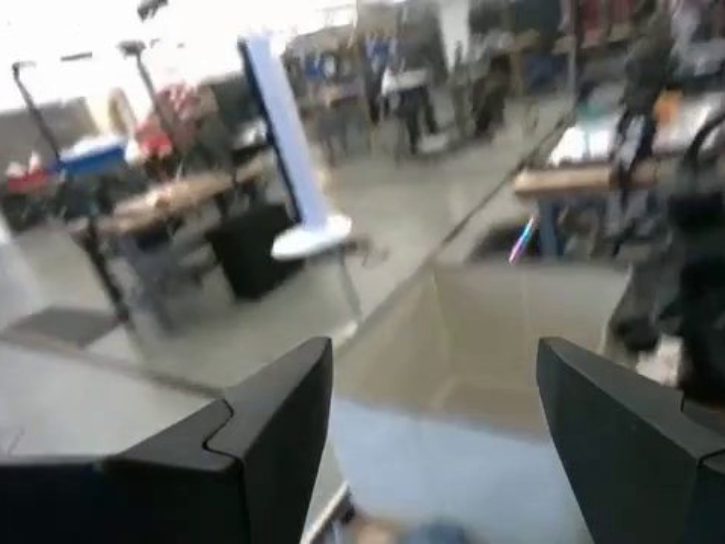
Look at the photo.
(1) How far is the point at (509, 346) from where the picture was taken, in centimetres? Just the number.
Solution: 69.6
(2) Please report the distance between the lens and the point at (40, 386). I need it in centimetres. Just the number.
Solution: 311.7
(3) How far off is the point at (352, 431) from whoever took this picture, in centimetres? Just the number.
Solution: 52.0
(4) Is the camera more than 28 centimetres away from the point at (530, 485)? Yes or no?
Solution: Yes.
